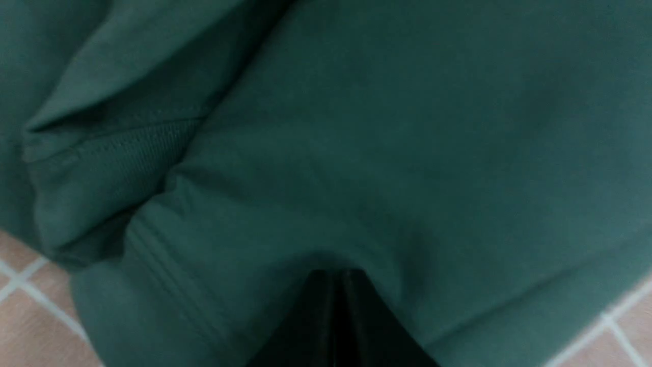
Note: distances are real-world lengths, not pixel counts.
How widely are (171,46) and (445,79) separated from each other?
2.58 inches

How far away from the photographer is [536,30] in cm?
11.2

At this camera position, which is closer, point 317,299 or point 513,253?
point 317,299

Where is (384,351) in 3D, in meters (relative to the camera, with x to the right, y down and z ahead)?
(0.009, 0.028, 0.078)

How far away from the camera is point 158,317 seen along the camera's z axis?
11.7cm

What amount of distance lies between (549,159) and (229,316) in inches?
3.51

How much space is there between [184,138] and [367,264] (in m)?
0.058

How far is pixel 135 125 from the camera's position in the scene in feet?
0.374

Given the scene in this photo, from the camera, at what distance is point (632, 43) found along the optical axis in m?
0.113

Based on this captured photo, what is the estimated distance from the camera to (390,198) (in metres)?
0.118

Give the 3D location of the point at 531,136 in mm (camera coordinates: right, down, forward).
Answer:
(51, -13, 116)

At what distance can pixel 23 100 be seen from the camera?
118 millimetres

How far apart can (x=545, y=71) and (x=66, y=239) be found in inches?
4.97

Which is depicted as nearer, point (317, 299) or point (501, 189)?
point (317, 299)

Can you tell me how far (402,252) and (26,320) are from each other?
0.382 ft

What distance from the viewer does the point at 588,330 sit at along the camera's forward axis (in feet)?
0.559

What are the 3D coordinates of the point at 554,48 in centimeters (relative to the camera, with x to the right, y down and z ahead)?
(5.5, -3.5, 11.3)

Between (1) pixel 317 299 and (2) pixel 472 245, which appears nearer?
(1) pixel 317 299

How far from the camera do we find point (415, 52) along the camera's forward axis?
11.2 centimetres

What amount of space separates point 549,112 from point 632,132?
0.88 inches

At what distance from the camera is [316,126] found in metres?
0.113
